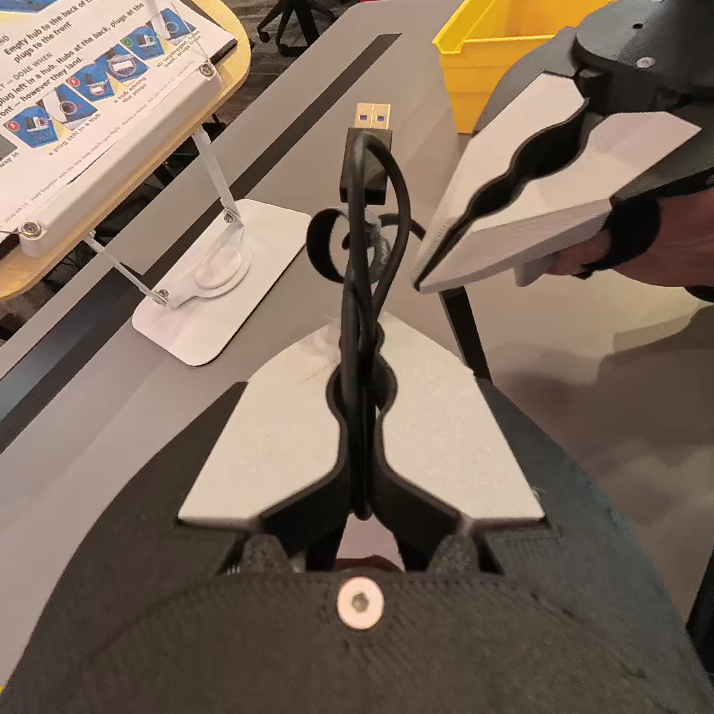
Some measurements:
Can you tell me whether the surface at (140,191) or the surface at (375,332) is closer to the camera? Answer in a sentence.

The surface at (140,191) and the surface at (375,332) differ in depth, and the closer of them is the surface at (375,332).

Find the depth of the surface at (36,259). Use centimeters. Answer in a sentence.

Looking through the camera, the surface at (36,259) is about 27.9 centimeters away.

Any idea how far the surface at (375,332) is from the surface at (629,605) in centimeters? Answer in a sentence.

The distance from the surface at (375,332) to the surface at (629,605) is 7.7 centimeters.

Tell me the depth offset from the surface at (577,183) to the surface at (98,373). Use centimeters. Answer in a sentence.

Subtracting the depth of the surface at (577,183) from that of the surface at (98,373) gives 32.6 centimeters.

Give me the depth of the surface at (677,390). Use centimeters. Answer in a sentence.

From the lens, the surface at (677,390) is about 24.8 centimeters away.

